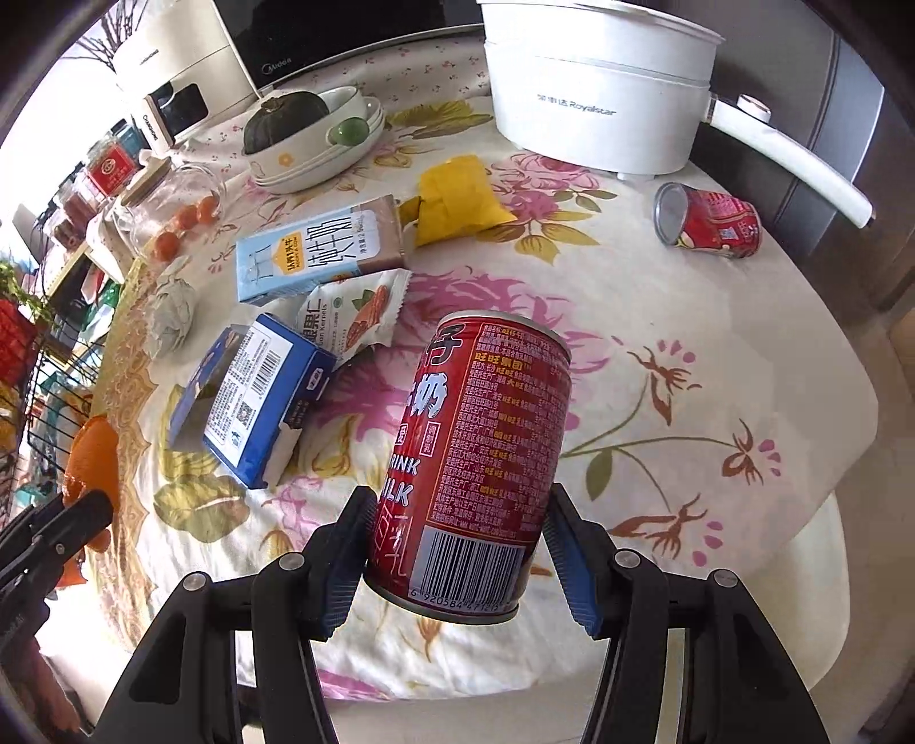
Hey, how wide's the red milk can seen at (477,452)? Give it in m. Approximately 0.046 m
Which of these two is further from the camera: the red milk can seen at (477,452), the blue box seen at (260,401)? The blue box
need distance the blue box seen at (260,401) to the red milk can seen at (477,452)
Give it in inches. Approximately 5.7 in
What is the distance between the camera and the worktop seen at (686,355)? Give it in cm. Approximately 18.0 cm
